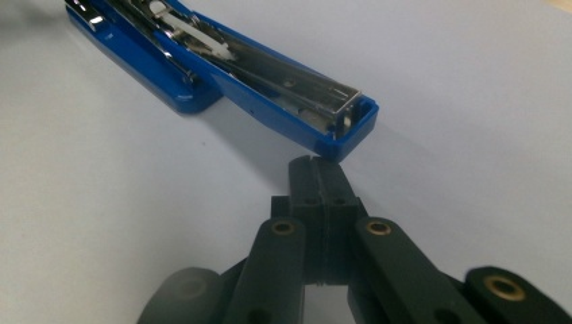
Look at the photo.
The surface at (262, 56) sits 109 millimetres from the camera.
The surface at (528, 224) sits 129 millimetres from the camera.
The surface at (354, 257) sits 73 millimetres from the camera.
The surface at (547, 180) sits 140 millimetres from the camera.
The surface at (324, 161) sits 97 millimetres from the camera.
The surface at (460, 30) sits 194 millimetres from the camera.
